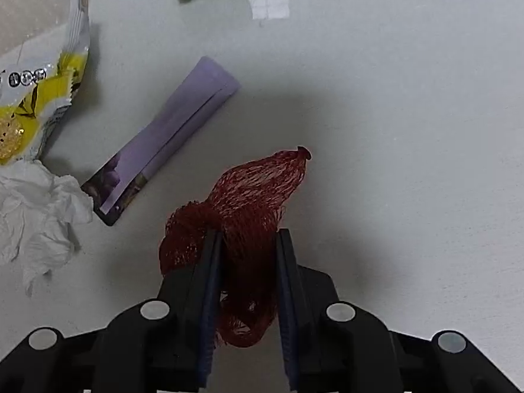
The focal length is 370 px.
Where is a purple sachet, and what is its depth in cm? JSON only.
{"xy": [165, 140], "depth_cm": 18.4}
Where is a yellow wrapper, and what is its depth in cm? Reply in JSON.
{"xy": [35, 105], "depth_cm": 15.7}
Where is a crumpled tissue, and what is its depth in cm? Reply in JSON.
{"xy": [29, 217], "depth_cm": 16.4}
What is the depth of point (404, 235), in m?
0.17
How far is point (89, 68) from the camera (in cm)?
20.9
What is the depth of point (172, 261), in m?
0.13
